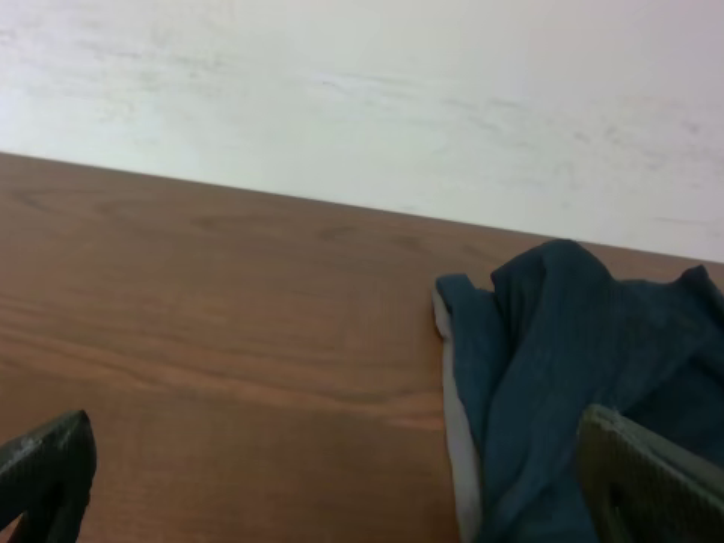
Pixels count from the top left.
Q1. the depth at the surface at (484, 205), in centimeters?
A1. The depth is 60.8 centimeters.

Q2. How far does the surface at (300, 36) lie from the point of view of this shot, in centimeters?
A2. Roughly 50.7 centimeters.

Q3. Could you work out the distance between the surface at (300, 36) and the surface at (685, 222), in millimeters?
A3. ~513 millimeters

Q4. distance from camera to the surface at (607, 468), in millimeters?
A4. It's roughly 85 millimeters from the lens.

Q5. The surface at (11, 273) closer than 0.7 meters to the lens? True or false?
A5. True.

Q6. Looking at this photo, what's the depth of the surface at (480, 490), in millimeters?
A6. It's roughly 278 millimeters from the lens.

